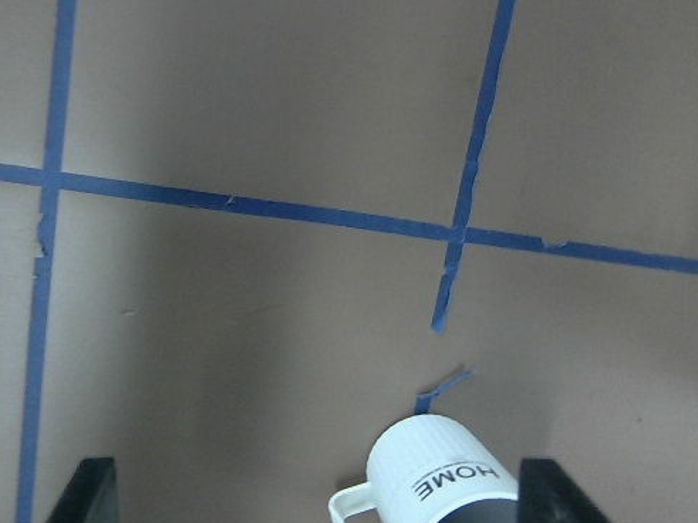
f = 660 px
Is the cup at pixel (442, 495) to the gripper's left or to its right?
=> right
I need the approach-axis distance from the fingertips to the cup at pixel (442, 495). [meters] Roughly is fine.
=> 0.17 m
